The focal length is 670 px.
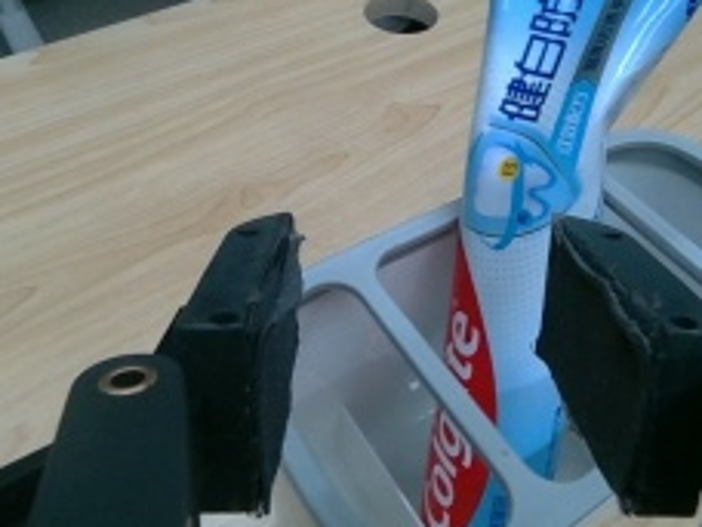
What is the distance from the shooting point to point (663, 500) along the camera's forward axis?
0.077 m

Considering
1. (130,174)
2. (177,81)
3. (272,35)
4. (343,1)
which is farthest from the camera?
(343,1)

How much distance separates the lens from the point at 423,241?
171 mm

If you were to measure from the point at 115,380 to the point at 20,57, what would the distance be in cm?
38.8

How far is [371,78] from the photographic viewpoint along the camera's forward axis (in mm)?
392

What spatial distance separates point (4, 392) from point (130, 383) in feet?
0.732

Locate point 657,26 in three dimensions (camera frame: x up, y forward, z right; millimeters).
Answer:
(51, 139, 65)

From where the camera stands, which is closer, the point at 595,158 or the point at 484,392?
the point at 595,158

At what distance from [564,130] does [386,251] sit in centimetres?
5.0

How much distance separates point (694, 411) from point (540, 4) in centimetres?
11.2

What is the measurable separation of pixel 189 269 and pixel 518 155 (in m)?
0.185

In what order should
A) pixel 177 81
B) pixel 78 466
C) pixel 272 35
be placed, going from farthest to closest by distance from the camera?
pixel 272 35 > pixel 177 81 > pixel 78 466

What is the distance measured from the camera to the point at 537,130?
152mm

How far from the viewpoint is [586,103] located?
144mm

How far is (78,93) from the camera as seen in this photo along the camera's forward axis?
37.1 cm

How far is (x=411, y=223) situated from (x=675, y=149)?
87mm

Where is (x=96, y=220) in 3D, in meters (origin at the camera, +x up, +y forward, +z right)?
(0.020, 0.314, -0.119)

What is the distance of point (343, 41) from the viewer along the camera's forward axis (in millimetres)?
415

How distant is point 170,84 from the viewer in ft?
1.244

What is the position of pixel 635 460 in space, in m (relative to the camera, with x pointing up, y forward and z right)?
(-0.022, 0.076, 0.032)

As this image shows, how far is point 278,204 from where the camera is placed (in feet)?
1.070

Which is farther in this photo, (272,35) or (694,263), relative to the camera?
(272,35)

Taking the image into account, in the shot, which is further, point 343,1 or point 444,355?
point 343,1
